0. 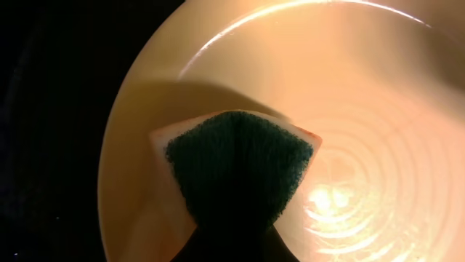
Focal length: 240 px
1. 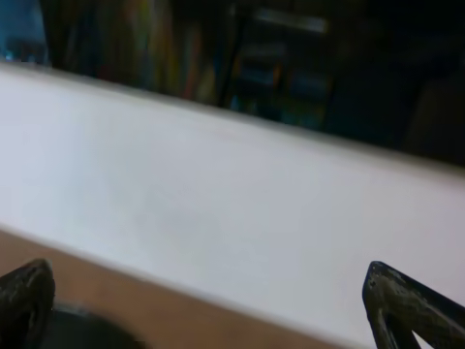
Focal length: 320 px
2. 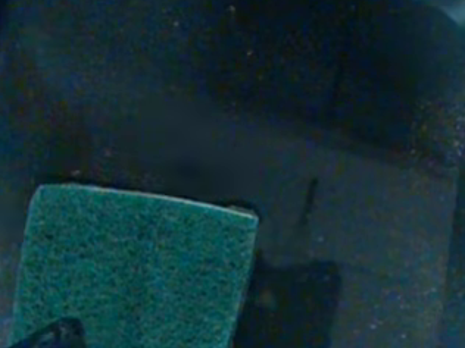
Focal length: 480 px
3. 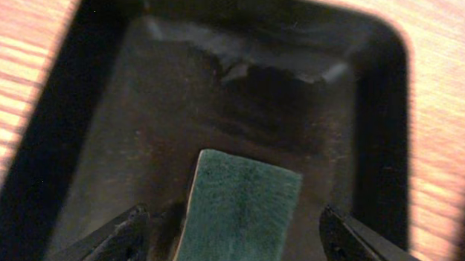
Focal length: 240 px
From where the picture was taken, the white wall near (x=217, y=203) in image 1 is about 0.636 metres away.
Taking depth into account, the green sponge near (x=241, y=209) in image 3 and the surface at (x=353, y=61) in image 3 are 0.132 metres apart.
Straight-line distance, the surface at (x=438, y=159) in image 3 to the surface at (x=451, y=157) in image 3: 0.012 metres.
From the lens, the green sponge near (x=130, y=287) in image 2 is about 0.125 metres away.
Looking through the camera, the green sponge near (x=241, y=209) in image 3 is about 0.147 metres away.
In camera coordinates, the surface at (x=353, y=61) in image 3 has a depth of 0.175 metres.
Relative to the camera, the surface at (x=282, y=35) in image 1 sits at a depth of 0.672 metres.
